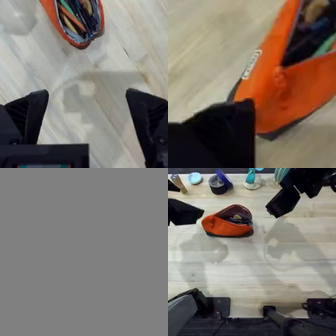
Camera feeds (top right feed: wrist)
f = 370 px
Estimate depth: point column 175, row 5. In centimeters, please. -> Around 49 cm.
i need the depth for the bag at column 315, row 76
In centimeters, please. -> I'd estimate 38 cm.
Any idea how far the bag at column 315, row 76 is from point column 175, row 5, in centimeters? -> The distance is about 22 cm.
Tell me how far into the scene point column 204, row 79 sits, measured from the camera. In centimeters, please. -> Approximately 46 cm.
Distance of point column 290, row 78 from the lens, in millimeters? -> It's about 367 mm away.
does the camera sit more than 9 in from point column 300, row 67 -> yes
